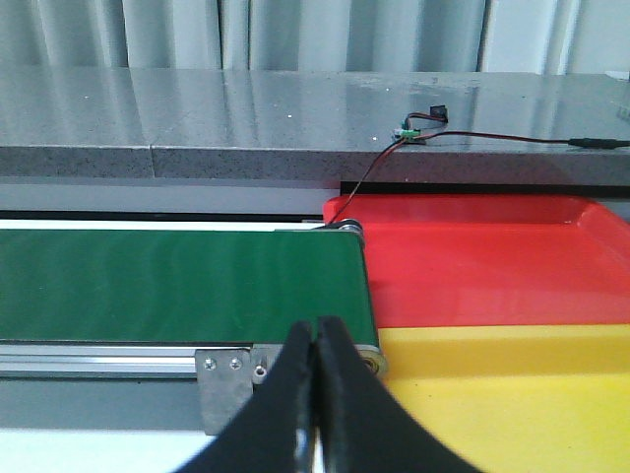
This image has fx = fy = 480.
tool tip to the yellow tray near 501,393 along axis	18.5 centimeters
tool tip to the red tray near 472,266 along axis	36.2 centimeters
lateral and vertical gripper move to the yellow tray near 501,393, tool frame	Right: 13.0 centimeters and down: 16.2 centimeters
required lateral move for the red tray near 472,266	Right
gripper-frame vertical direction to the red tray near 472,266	Down
